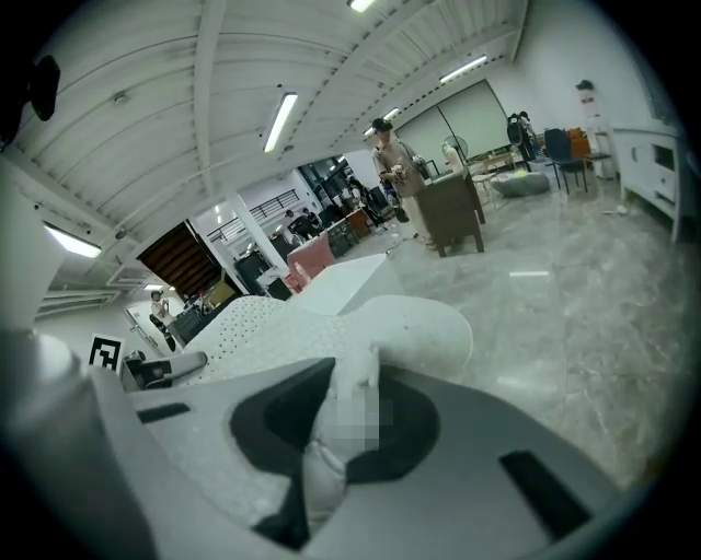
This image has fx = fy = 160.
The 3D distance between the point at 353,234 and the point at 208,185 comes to 3.47 meters.
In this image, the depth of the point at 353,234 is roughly 4.42 meters.
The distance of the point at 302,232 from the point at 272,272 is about 1.81 meters.
